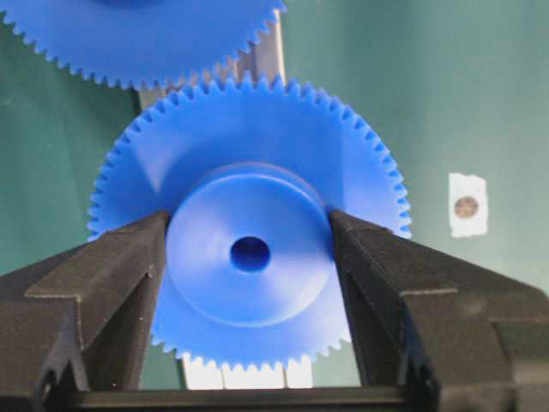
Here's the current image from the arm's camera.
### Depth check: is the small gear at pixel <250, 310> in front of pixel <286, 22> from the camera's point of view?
yes

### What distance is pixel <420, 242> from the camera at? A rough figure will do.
275 mm

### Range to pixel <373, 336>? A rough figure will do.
117 mm

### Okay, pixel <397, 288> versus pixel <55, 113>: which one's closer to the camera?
pixel <397, 288>

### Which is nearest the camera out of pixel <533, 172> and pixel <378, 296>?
pixel <378, 296>

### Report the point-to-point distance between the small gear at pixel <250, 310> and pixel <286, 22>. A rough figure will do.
138 mm

